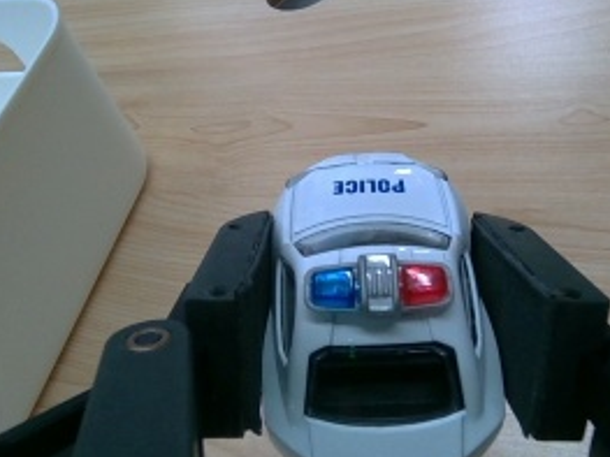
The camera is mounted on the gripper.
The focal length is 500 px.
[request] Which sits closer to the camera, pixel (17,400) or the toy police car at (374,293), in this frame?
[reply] The toy police car at (374,293).
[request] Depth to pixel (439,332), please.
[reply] 8.1 cm.
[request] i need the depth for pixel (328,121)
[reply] 27.2 cm.
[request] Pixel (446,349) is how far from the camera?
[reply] 7.9 cm.
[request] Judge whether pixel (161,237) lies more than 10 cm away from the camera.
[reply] Yes.
